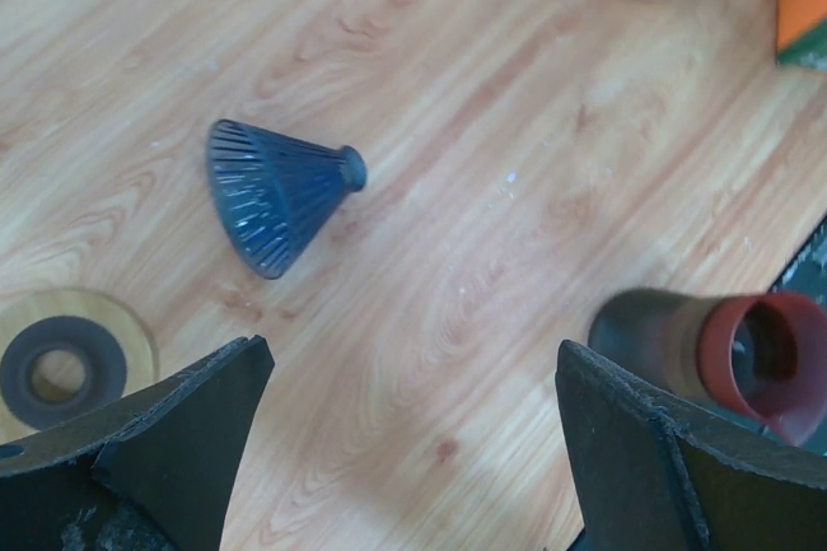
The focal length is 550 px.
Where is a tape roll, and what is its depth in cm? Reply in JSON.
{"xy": [62, 373], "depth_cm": 32.9}
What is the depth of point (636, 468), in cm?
9.7
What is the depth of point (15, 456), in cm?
7.3
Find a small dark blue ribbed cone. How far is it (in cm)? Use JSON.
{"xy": [275, 194], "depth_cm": 28.9}
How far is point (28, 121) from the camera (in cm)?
34.1
